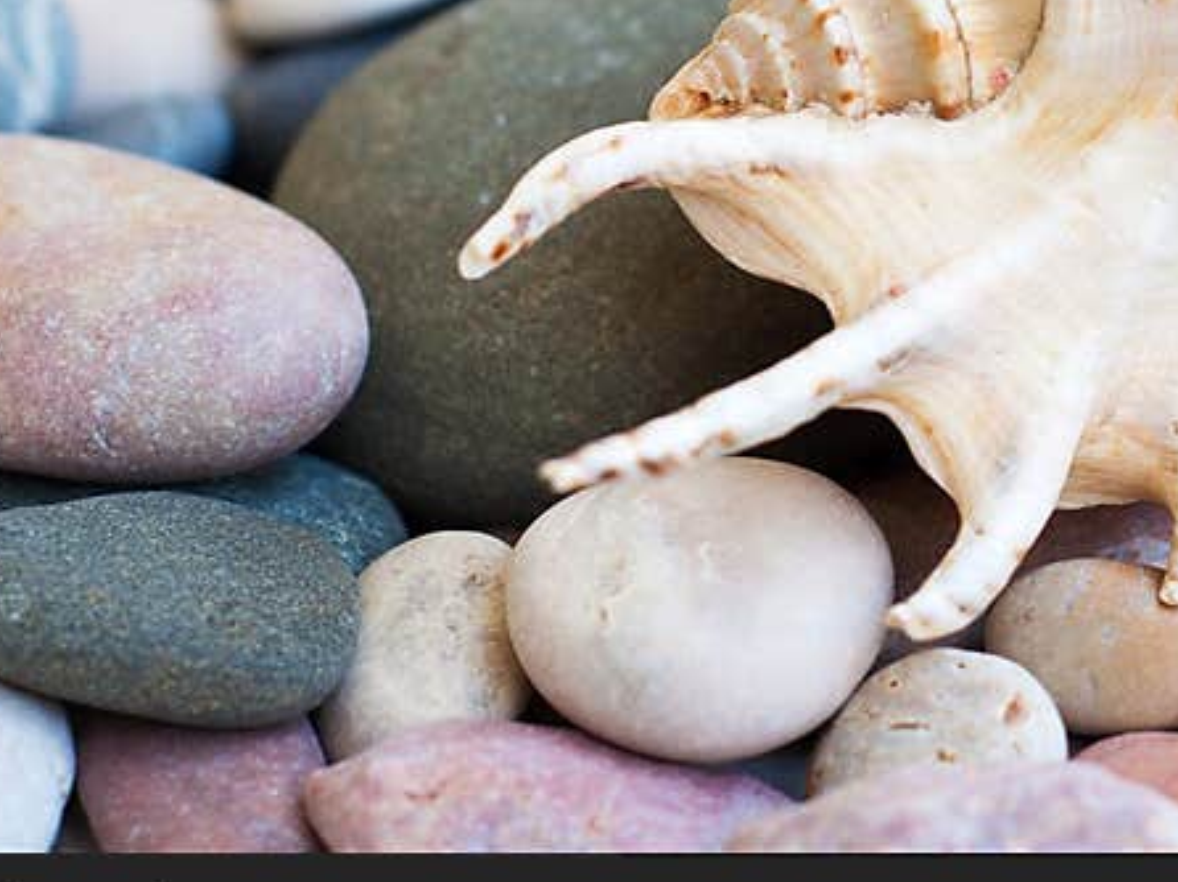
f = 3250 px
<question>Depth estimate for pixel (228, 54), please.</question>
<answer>About 0.350 metres</answer>
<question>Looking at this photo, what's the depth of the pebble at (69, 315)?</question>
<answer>About 0.273 metres</answer>
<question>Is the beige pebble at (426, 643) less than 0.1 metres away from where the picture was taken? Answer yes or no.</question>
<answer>No</answer>
